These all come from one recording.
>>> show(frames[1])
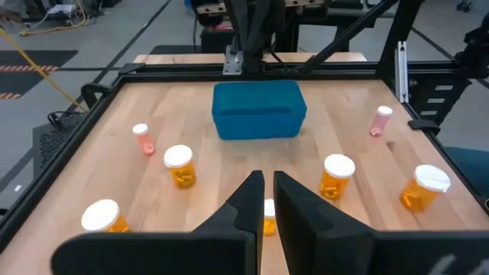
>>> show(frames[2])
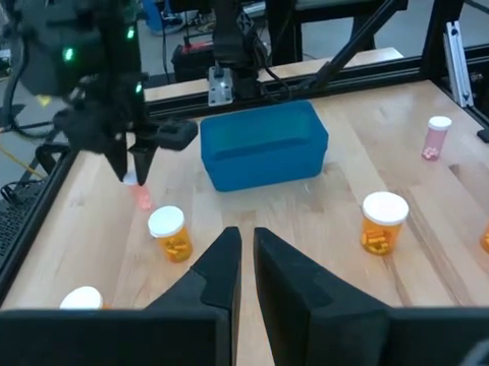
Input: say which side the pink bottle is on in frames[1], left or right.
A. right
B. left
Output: B.
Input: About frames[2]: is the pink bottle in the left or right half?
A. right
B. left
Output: B.
